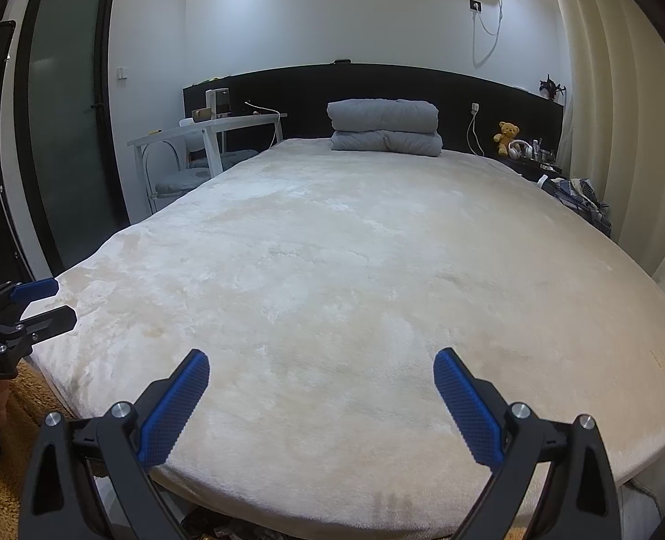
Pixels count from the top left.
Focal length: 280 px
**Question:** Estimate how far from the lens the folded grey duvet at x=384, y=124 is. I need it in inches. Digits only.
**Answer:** 52.3

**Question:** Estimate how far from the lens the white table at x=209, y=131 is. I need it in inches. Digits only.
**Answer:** 40.1

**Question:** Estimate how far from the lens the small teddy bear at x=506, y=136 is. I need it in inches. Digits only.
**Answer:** 59.4

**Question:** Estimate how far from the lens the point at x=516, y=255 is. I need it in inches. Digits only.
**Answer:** 17.3

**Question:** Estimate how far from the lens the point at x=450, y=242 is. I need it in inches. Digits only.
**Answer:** 18.4

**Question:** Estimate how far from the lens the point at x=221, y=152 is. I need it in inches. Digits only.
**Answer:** 78.2

